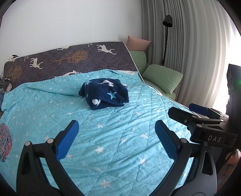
<question>How far is the bed at pixel 120,150 to the surface at 128,63? Measure in cm.</question>
<answer>102.3</answer>
<question>Give me the range from the camera to the bed at pixel 120,150. Measure in cm.</question>
<answer>21.4</answer>
<question>How far is the surface at 149,29 from where the picture was taken? Measure in cm.</question>
<answer>111.1</answer>
